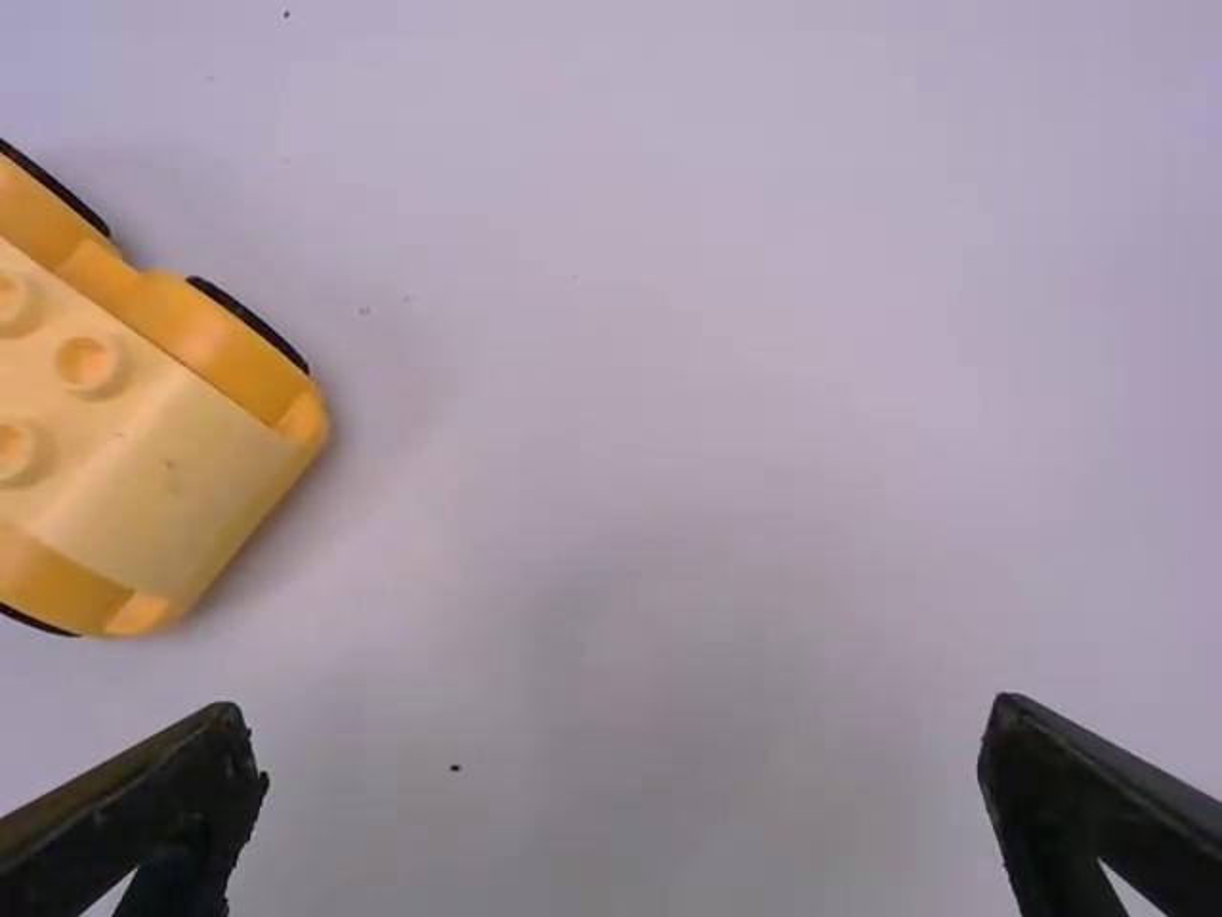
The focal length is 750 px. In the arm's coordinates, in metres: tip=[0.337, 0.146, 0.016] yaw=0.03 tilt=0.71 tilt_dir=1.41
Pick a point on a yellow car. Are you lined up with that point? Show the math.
Yellow car: pixel (163, 419)
Where the gripper would land if it went straight down: (577, 710)
Offset right in the image ≈ -0.068 m
Offset up in the image ≈ 0.047 m
Image right, in the arm's axes = (cos(yaw), sin(yaw)) = (cos(0.03), sin(0.03)) = (1.000, 0.030)
Image up, in the arm's axes = (-sin(yaw), cos(yaw)) = (-0.030, 1.000)
Move = offset right × image right + offset up × image up = -0.068 × (1.000, 0.030) + 0.047 × (-0.030, 1.000) = (-0.069, 0.045) m
Target = tip + move = (0.337, 0.146) + (-0.069, 0.045) = (0.268, 0.191) m
Length of the move = √((-0.069)² + 0.045²) = 0.082 m
Lined up (within 0.02 m)? 0.082 ≥ 0.02, so no
